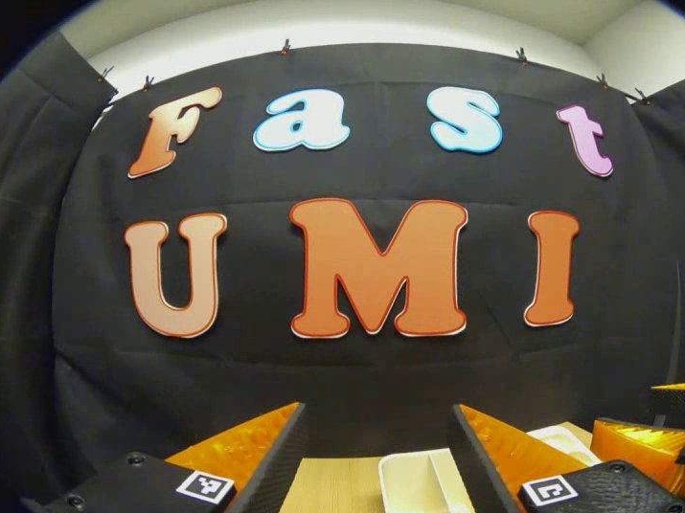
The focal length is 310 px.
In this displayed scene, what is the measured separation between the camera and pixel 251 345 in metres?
0.597

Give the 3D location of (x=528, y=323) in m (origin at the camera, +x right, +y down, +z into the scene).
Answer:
(0.420, 0.166, 0.587)

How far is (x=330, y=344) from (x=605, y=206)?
33.50 inches

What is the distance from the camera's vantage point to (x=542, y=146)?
635mm

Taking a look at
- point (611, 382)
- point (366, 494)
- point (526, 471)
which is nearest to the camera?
point (526, 471)

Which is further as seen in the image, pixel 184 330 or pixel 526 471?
pixel 184 330

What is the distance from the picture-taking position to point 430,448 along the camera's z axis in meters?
0.576

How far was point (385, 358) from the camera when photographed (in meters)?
0.584

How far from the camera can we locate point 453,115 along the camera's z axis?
2.143 feet

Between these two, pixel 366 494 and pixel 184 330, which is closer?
pixel 366 494

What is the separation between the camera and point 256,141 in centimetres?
64.8

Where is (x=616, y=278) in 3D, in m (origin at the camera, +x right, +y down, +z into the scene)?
(0.744, 0.040, 0.590)

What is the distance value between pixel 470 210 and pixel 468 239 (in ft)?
0.250

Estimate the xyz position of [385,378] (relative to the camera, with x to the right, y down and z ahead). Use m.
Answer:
(0.086, 0.287, 0.584)

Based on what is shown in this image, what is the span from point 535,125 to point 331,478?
3.661ft

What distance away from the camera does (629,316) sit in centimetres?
57.4

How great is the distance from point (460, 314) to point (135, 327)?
0.772m

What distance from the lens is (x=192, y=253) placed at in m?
0.619

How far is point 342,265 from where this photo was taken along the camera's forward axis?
59.5 cm

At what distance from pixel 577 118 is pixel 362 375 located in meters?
1.023

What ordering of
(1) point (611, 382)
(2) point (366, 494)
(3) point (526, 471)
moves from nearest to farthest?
(3) point (526, 471), (2) point (366, 494), (1) point (611, 382)

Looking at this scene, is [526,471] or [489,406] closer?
[526,471]

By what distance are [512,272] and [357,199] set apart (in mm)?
382
